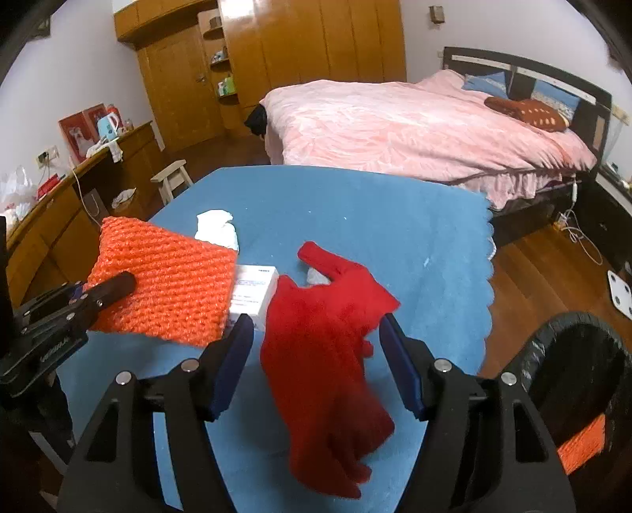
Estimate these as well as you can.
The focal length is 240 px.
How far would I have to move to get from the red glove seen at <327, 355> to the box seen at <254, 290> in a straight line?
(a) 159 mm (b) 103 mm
(b)
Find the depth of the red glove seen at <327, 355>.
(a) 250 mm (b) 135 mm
(b)
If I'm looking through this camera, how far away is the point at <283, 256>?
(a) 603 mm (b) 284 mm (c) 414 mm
(b)
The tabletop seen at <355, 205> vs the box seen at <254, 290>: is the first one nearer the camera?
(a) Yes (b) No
(b)
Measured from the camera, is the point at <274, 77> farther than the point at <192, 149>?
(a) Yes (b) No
(b)
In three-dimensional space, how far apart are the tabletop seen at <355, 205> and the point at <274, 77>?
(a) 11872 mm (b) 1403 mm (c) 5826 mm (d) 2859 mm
(d)
